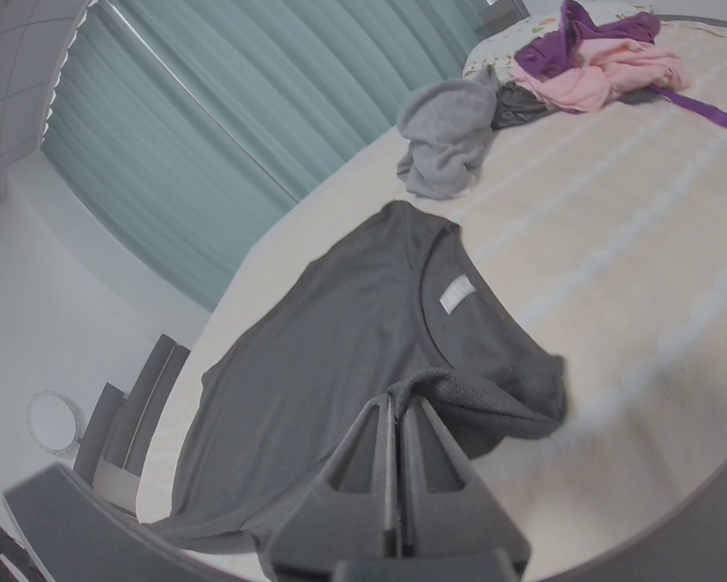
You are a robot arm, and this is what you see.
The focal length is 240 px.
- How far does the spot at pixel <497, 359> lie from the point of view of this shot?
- 14.1 cm
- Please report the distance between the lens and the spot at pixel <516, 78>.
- 26.4 cm
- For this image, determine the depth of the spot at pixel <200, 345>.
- 83.3 cm
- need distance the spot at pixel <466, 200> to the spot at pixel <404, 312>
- 15.9 cm
